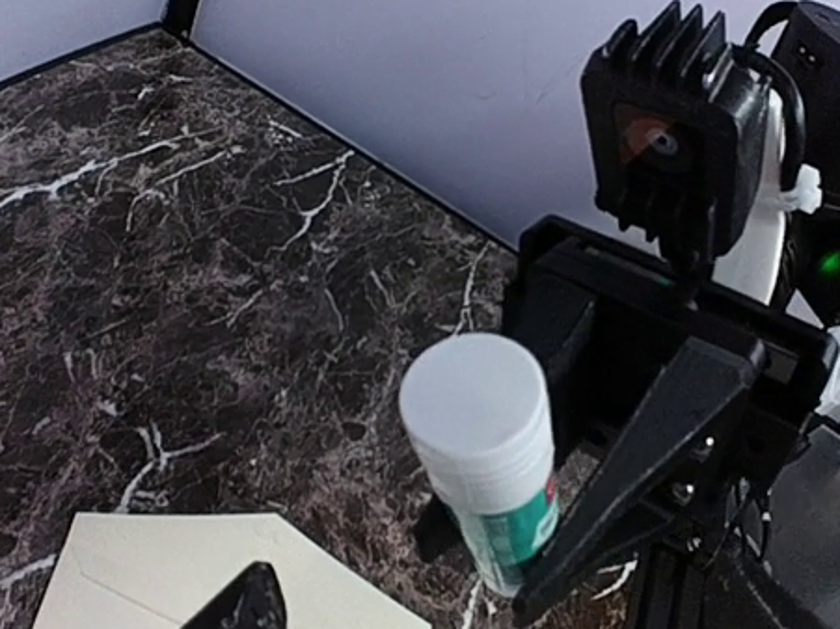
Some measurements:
Q1. do i go right to grab the envelope?
A) Yes
B) No
A1. B

Q2. What's the distance from the claw tips to the glue stick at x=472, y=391?
A) 0.018 m
B) 0.010 m
C) 0.062 m
D) 0.034 m
A2. D

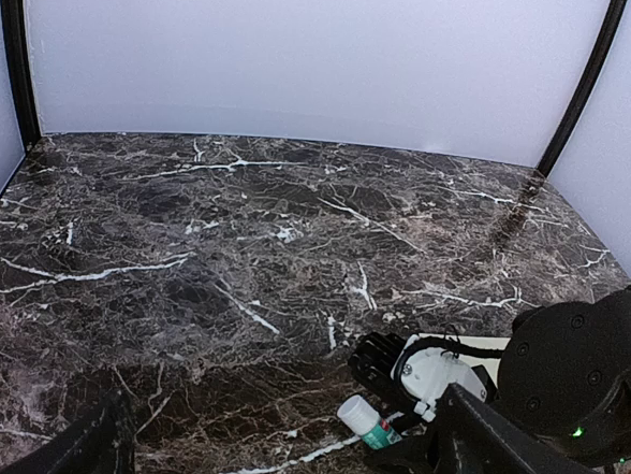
Q3. do i go right to grab the small white cap?
A) No
B) Yes
A3. B

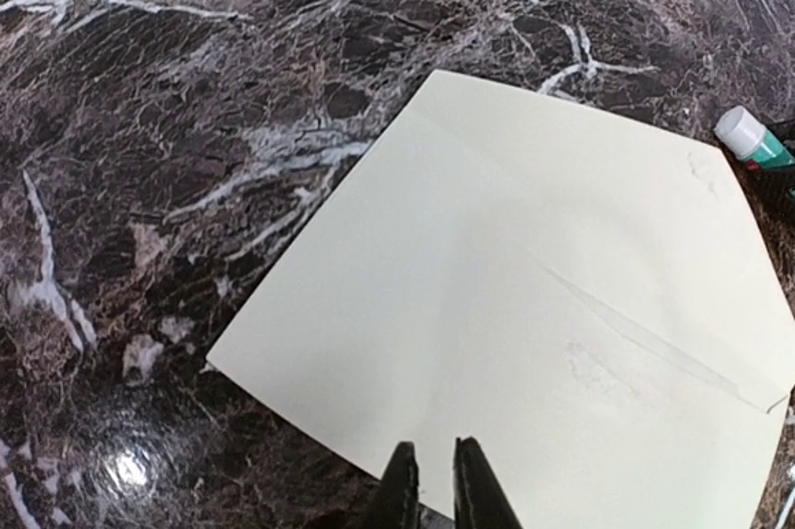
Q4. do i go right to grab the envelope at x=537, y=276?
A) Yes
B) No
A4. A

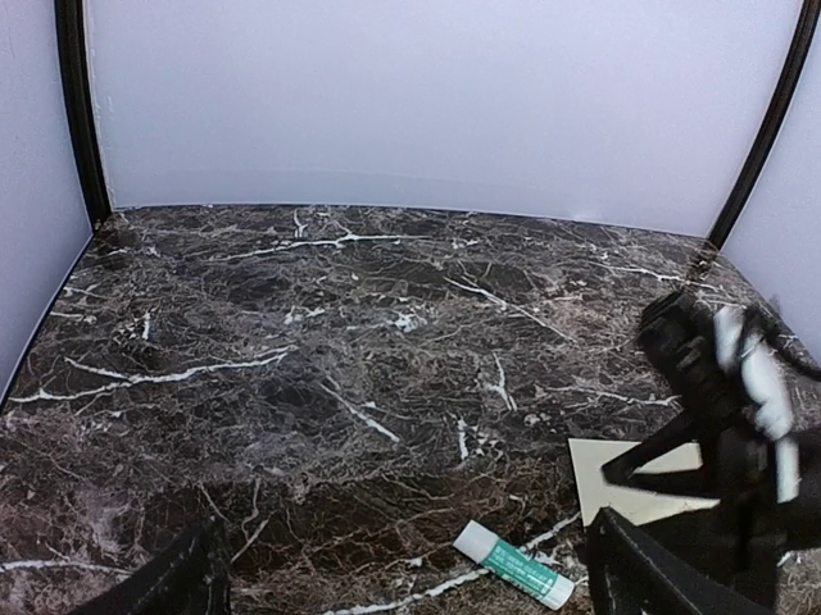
Q5. do i go right to grab the small white cap at x=477, y=541?
A) Yes
B) No
A5. A

